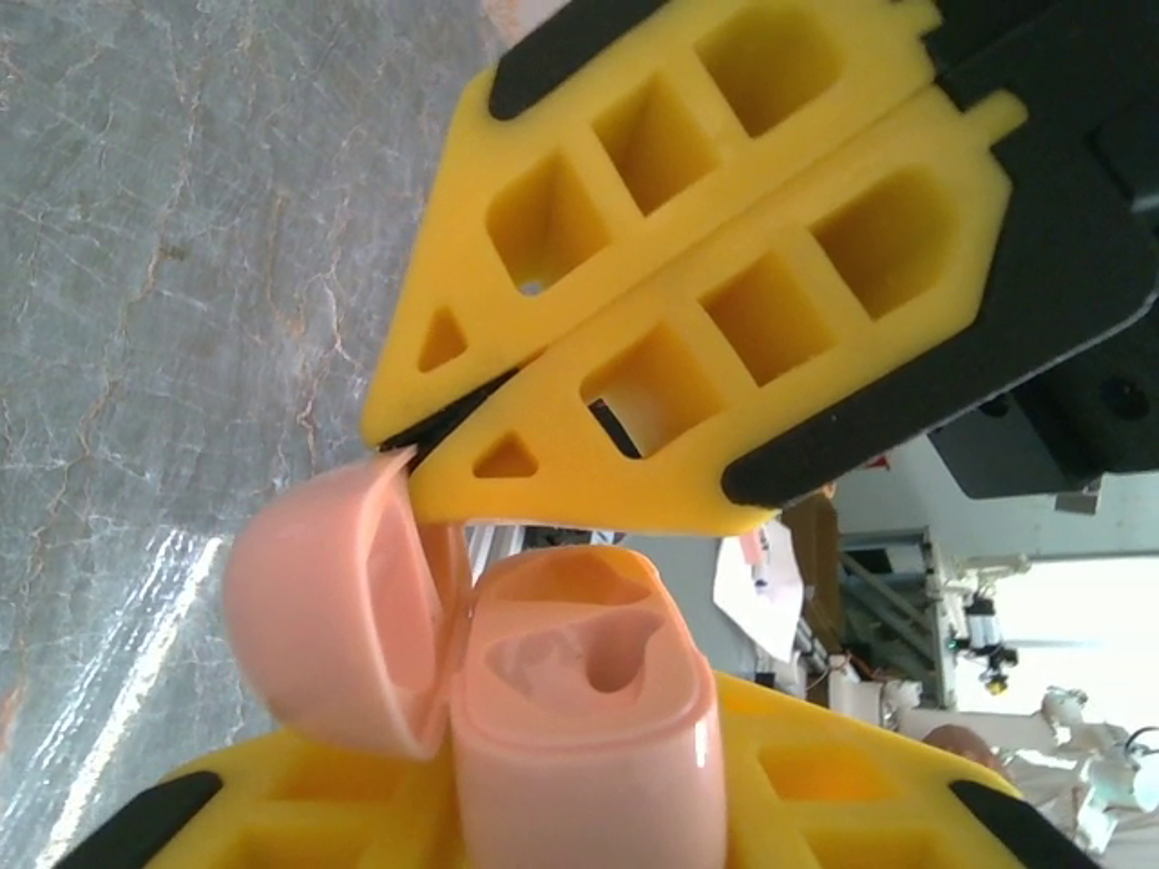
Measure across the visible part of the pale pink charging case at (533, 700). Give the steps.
True span ≈ 4.4 cm
Endpoints: (228, 563), (722, 785)
Apparent span = √((722 − 228)² + (785 − 563)²) = 542 px
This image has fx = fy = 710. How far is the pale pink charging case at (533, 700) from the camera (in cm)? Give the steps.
Depth = focal length × true span / apparent span = 710 × 4.4 / 542 = 5.8 cm
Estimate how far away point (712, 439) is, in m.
0.064
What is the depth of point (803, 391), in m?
0.062
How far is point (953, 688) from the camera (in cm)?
306.1
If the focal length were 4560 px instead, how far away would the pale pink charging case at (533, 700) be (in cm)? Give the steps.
Depth = focal length × true span / apparent span = 4560 × 4.4 / 542 = 37.0 cm
